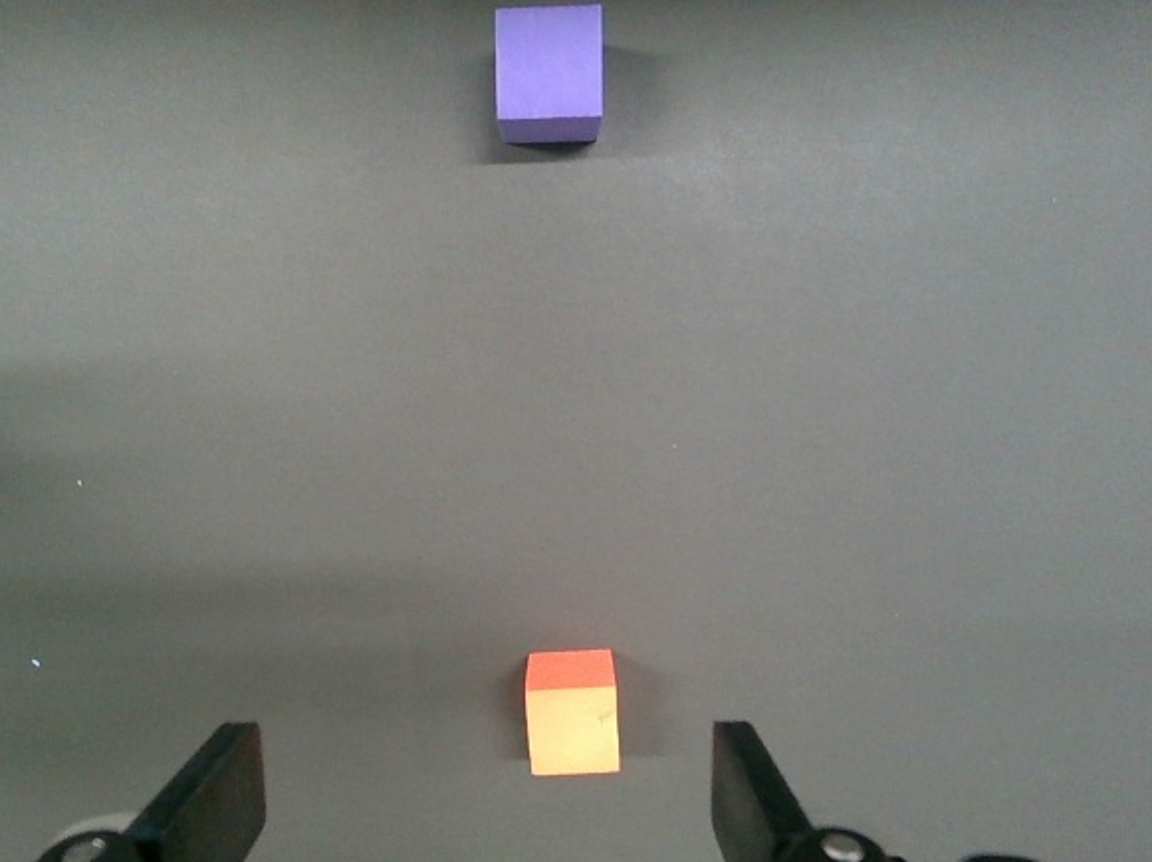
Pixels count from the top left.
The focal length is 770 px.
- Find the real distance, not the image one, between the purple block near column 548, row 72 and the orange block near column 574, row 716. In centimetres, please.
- 40.2 centimetres
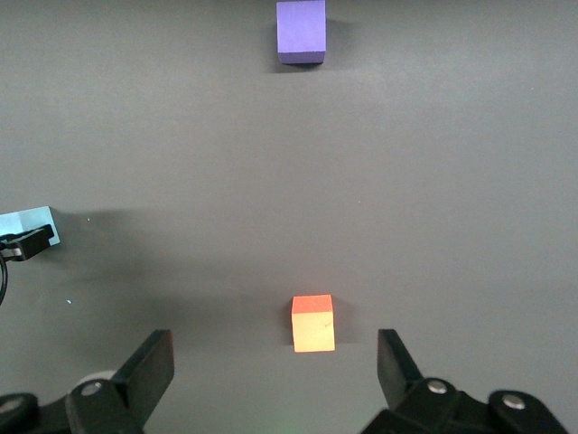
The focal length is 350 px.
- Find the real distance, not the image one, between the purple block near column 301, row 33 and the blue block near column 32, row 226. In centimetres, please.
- 47.8 centimetres
